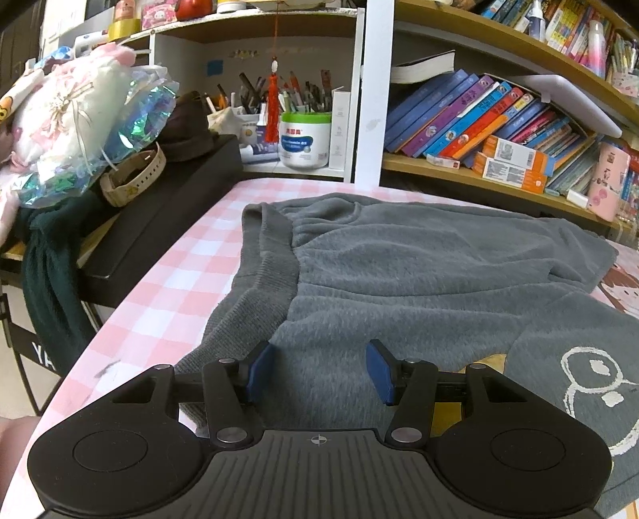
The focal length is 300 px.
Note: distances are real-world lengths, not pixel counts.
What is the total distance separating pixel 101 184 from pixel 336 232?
0.928 ft

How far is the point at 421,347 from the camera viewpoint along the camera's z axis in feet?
0.537

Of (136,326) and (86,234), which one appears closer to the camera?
(136,326)

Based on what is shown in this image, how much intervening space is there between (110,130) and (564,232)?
63.5cm

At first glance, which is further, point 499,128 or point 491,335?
point 499,128

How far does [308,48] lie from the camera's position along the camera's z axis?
0.565 meters

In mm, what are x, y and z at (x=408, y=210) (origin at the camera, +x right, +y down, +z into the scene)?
(103, -76, 332)

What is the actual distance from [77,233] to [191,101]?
222 mm

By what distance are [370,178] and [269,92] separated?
0.708 feet

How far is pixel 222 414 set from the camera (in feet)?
0.216

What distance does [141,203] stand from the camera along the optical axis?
11.17 inches

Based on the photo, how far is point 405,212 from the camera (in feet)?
1.077

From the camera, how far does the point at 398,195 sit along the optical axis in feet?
1.406

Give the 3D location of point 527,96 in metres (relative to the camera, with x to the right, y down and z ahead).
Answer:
(0.405, -0.351, 0.399)

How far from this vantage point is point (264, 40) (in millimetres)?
559

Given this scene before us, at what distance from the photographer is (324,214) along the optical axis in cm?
29.7

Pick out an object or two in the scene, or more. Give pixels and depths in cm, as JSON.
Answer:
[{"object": "pink checked desk mat", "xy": [168, 280], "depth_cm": 22.6}]

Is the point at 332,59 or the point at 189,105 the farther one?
the point at 332,59
